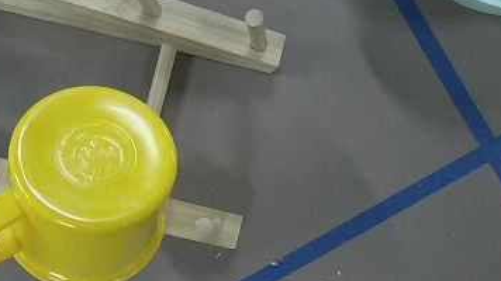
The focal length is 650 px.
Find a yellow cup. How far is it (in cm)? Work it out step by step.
Pixel: (79, 218)
Endpoints: (8, 168), (163, 208)
Size in pixels = √((163 − 8)² + (208 − 168)²) = 160 px
Actual size ≈ 6.1 cm
Distance from the camera = focal length × actual size / size in pixels = 650 × 6.1 / 160 = 24.8 cm
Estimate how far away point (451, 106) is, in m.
0.365
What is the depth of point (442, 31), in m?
0.368
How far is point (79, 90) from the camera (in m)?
0.273
